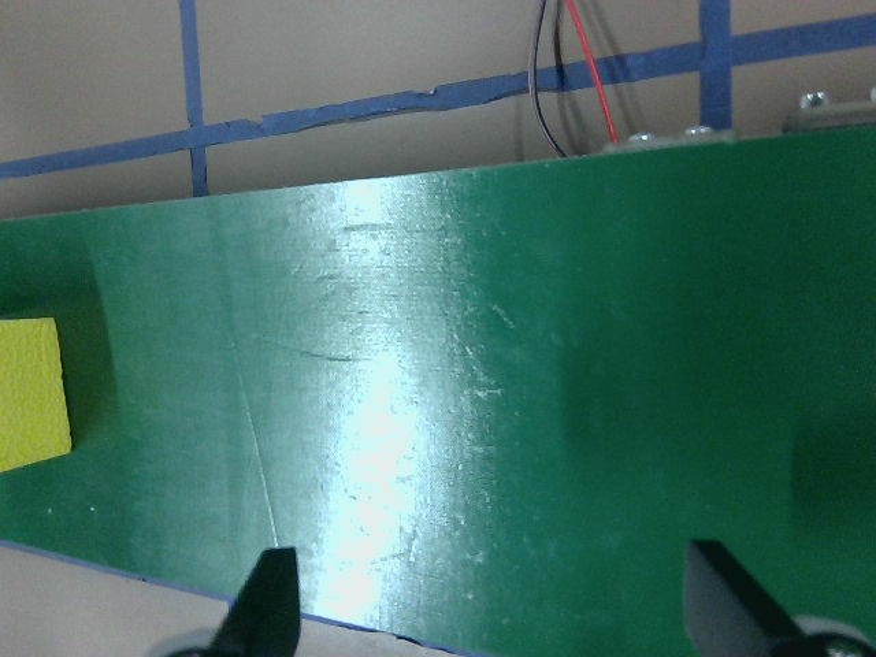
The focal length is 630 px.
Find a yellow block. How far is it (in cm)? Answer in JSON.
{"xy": [34, 424], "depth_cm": 25.6}
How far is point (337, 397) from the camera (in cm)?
21.2
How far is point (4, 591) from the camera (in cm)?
42.7
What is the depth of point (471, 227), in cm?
18.7
